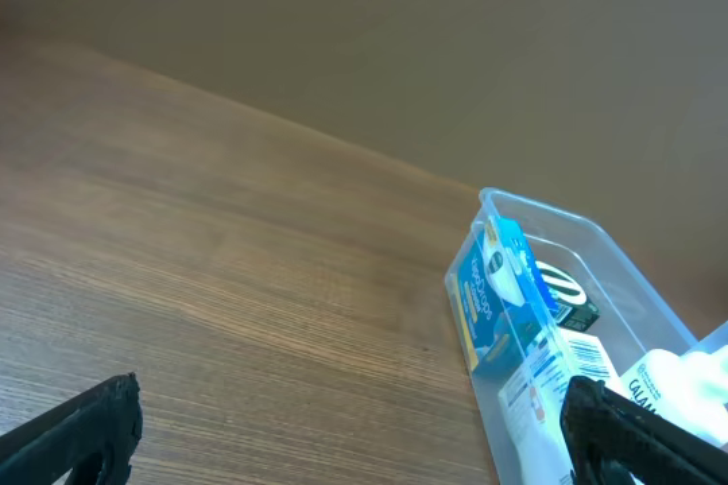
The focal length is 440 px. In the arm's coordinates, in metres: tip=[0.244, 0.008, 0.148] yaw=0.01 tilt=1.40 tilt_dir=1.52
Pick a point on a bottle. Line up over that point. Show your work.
Bottle: at (684, 385)
Where the gripper would land: below the picture
Offset right in the picture ≈ 0.232 m
Offset up in the picture ≈ 0.102 m
Picture right, in the arm's axes = (cos(yaw), sin(yaw)) = (cos(0.01), sin(0.01)) = (1.000, 0.010)
Picture up, in the arm's axes = (-sin(yaw), cos(yaw)) = (-0.010, 1.000)
Move = offset right × picture right + offset up × picture up = 0.232 × (1.000, 0.010) + 0.102 × (-0.010, 1.000) = (0.231, 0.104) m
New position = tip + move = (0.244, 0.008) + (0.231, 0.104) = (0.475, 0.112) m
Length of the move = √(0.231² + 0.104²) = 0.253 m
Lined up before moving (within 0.02 m)? 0.253 ≥ 0.02, so no
